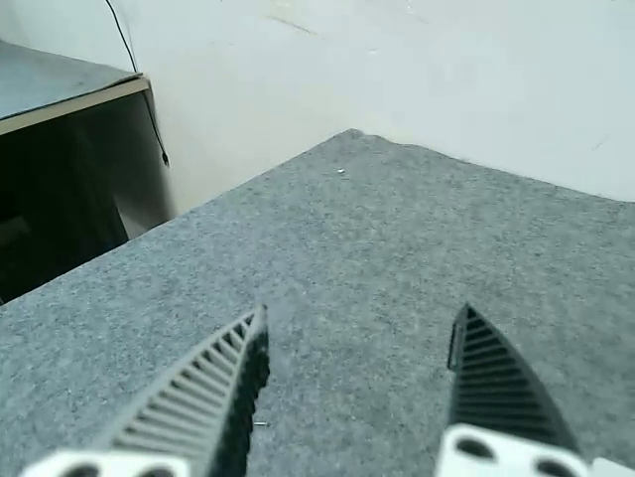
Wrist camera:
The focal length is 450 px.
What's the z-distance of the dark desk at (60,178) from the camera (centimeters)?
about 101.4 centimeters

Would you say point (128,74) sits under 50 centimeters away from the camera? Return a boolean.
false

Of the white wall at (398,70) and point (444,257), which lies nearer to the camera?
point (444,257)

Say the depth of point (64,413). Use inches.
about 10.9 inches

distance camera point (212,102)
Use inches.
about 30.6 inches

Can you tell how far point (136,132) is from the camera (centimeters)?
about 103.3 centimeters

